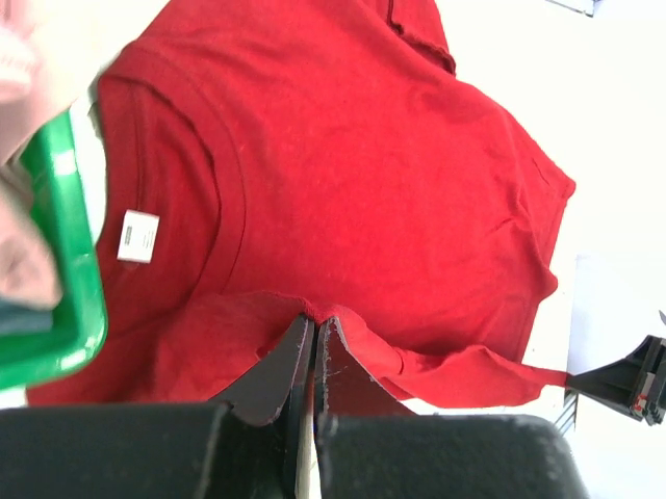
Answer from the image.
Relative to the camera, point (x=384, y=69) sits at a depth of 344 millimeters.
The depth of point (x=301, y=165) minus the depth of point (x=209, y=129) comes out to 51 millimeters.
The camera depth at point (x=247, y=154) is 273 millimeters.
The distance from the camera to point (x=328, y=208) is 328 millimeters.
Of point (x=522, y=315) and point (x=272, y=227), the camera is farther from point (x=522, y=315).
The distance from point (x=301, y=165) to point (x=384, y=69) is 120 millimeters.
Going straight from point (x=209, y=129) to point (x=272, y=227) covers 79 millimeters.
Point (x=247, y=154) and point (x=328, y=208) sit about 83 millimeters from each other.
